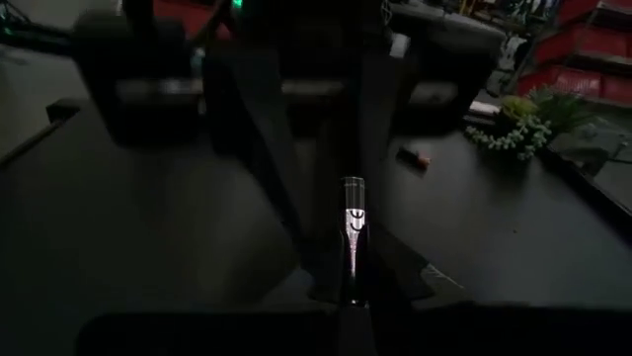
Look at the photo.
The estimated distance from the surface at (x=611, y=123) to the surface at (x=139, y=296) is 4055 mm.
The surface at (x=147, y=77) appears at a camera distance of 135 mm.
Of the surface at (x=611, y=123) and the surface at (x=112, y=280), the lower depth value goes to the surface at (x=112, y=280).
